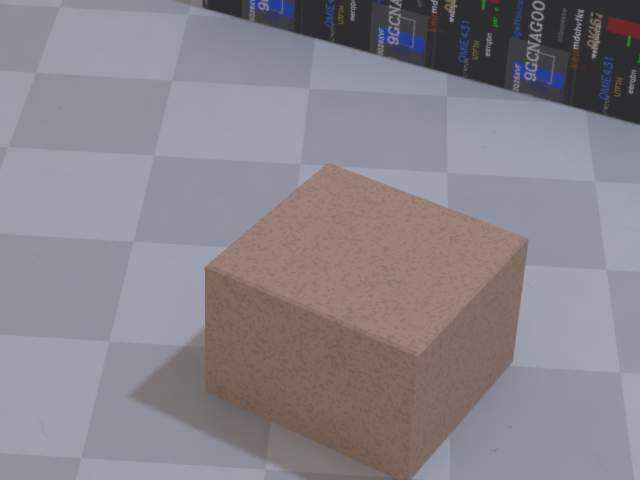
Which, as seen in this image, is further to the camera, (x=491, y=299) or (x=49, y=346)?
(x=49, y=346)

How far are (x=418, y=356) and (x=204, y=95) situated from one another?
8.36 inches

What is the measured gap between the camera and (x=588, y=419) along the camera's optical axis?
1.608 feet

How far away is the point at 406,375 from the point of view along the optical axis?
0.45m

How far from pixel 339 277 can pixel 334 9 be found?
0.684 ft

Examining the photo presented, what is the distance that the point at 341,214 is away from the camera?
488 mm

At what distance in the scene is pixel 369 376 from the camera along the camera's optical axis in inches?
17.83

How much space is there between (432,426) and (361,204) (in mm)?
68

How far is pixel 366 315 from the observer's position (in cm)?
45.1

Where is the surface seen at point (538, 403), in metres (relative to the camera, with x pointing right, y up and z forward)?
(0.062, -0.047, 0.495)

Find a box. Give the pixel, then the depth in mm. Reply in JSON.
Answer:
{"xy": [363, 318], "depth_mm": 450}

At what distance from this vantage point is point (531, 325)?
1.718ft

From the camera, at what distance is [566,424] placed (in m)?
0.49

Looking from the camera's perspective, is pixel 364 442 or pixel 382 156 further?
pixel 382 156

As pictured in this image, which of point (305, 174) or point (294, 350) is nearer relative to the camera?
point (294, 350)

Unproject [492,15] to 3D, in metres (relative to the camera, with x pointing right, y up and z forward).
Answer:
(0.062, 0.080, 0.620)

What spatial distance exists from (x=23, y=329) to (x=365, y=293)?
115 millimetres

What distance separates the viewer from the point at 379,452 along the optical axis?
0.47 metres
